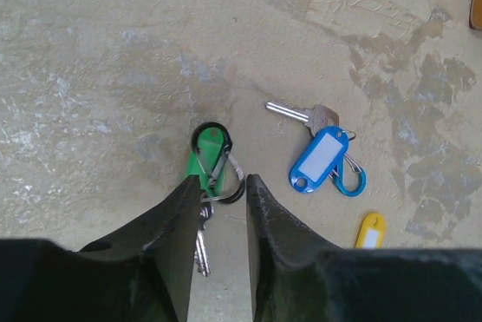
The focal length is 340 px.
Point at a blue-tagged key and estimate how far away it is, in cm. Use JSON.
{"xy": [325, 151], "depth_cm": 21.5}
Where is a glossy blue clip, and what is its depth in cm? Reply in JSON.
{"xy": [336, 174], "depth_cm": 22.3}
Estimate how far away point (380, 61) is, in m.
0.247
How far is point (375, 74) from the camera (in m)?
0.245
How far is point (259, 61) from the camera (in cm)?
21.4
